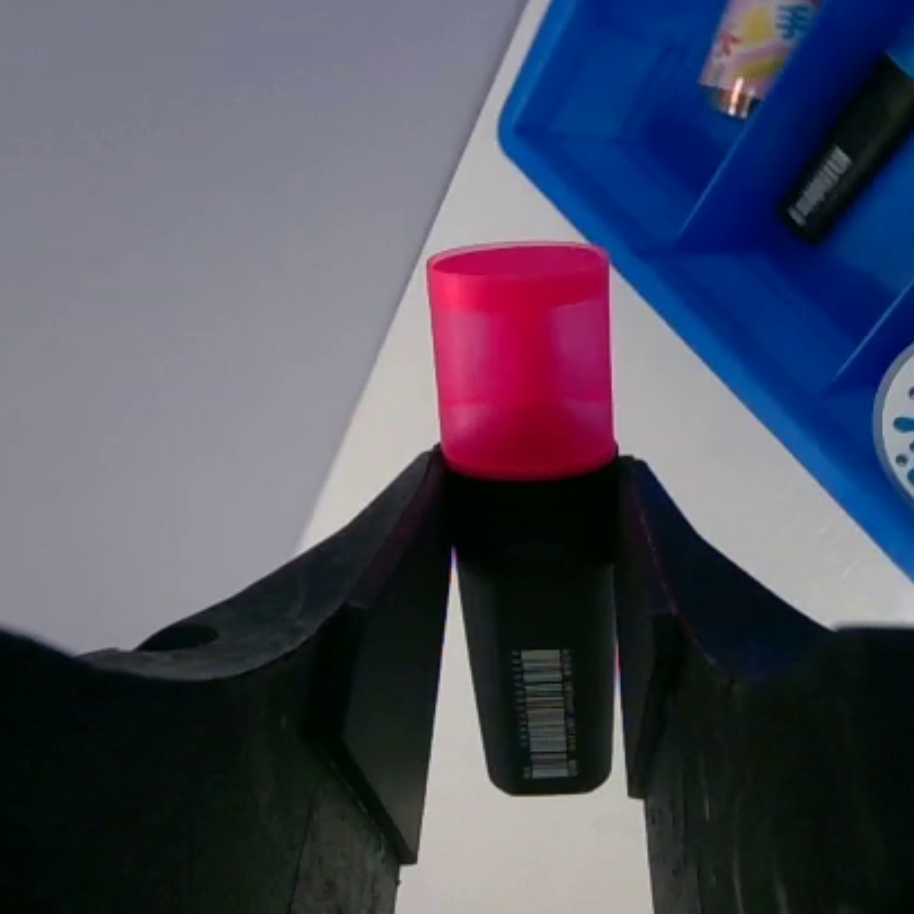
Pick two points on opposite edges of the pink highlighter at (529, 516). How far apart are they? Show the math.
Physical size ≈ 9.5 cm
Edges: (516, 244), (543, 792)
Size in pixels = sqrt((543 - 516)^2 + (792 - 244)^2) = 549 px
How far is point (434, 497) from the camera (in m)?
0.126
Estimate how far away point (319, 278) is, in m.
0.524
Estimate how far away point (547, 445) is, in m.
0.130
